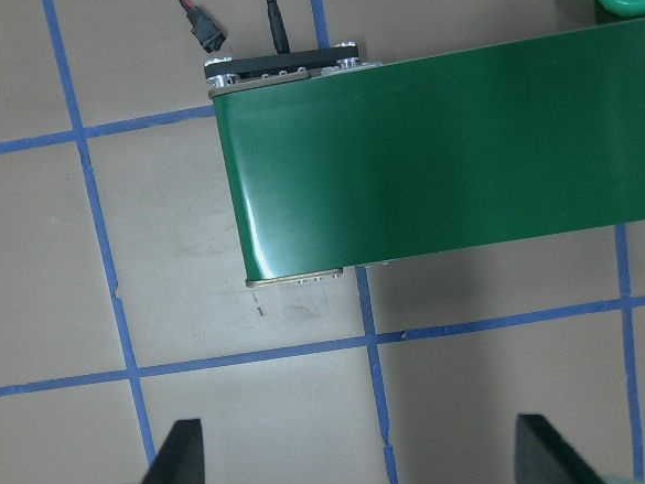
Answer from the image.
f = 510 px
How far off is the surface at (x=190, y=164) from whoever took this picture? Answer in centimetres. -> Depth: 47.6cm.
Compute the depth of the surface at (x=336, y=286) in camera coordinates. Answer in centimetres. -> I'd say 48.9cm.
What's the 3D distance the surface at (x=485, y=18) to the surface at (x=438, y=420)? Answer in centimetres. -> About 37.7cm.
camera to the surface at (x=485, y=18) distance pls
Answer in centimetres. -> About 45.0cm.
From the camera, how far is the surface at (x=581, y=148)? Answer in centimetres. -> Estimated at 39.5cm.
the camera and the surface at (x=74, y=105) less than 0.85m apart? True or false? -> true
